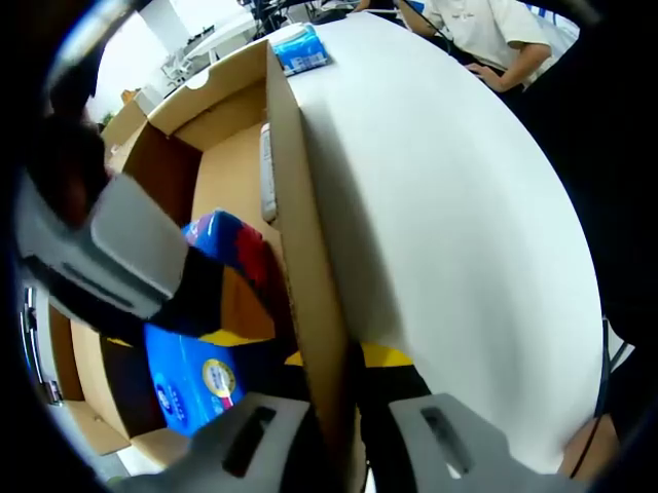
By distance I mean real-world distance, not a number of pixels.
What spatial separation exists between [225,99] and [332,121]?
11.4 centimetres

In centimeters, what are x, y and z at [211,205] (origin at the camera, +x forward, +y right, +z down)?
(18.3, -12.8, -4.2)

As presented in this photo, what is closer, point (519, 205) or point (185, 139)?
point (519, 205)

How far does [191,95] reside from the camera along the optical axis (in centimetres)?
13.0

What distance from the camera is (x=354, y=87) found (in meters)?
0.20

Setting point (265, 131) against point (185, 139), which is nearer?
point (265, 131)

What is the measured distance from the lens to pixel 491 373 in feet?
0.34

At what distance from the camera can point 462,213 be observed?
0.14 meters

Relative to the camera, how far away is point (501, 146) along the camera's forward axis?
0.15 meters

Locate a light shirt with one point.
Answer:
(483, 31)

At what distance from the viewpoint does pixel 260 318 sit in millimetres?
87

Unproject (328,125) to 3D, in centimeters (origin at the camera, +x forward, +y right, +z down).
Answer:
(18.6, -1.2, -12.0)

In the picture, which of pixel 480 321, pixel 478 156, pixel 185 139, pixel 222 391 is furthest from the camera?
pixel 185 139

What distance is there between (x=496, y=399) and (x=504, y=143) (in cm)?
22.7

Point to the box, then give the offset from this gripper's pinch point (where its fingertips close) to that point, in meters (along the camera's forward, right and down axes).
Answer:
[231, 164], offset (0.069, -0.111, -0.138)

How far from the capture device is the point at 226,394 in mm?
76

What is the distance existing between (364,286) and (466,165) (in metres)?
0.13

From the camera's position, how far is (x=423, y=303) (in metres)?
0.13

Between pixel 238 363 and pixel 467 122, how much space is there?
266 millimetres
